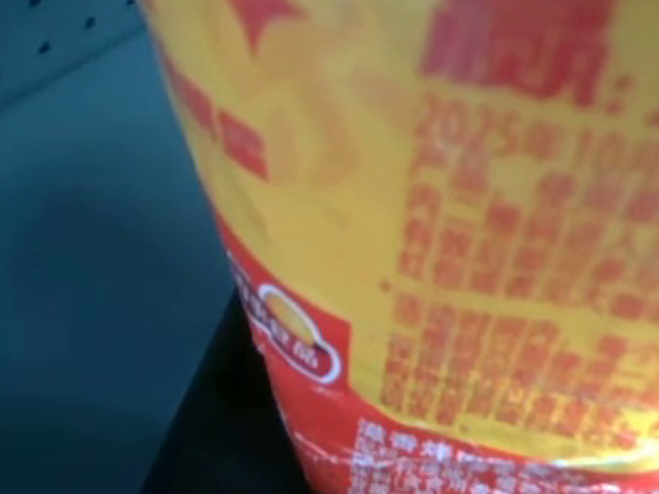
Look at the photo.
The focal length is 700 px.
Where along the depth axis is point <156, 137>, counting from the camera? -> Point <156, 137> sits about 0.306 m away.
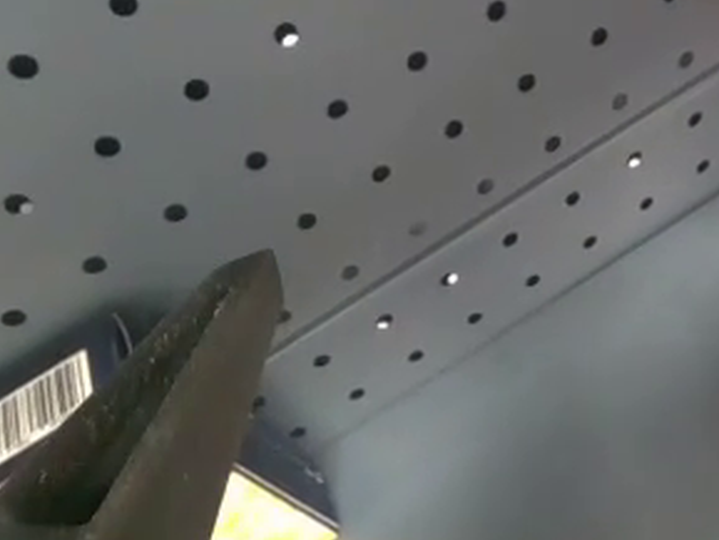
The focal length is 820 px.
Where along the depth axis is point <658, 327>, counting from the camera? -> Point <658, 327> sits about 0.269 m away.
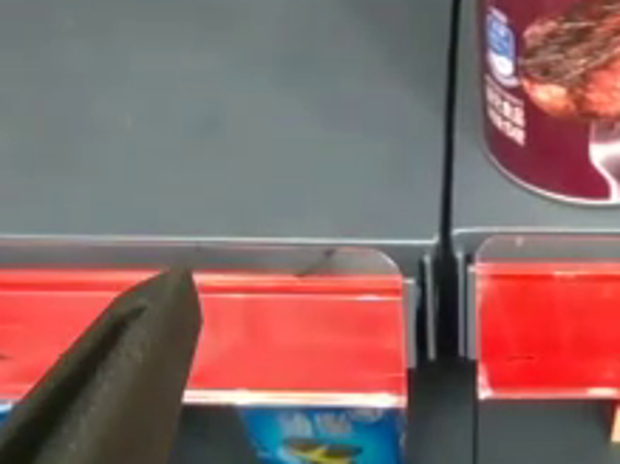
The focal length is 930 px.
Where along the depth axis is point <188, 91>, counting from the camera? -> Point <188, 91> sits about 0.316 m away.
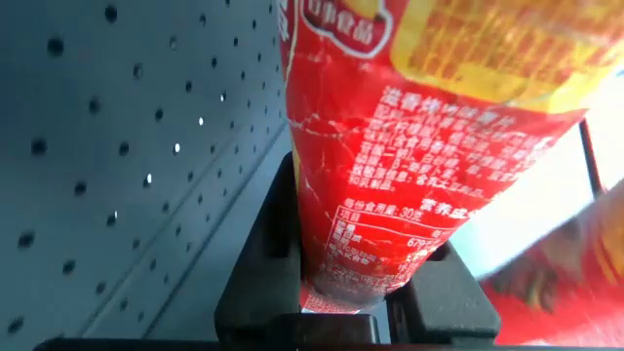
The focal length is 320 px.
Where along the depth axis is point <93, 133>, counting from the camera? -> Point <93, 133> sits about 0.124 m away.
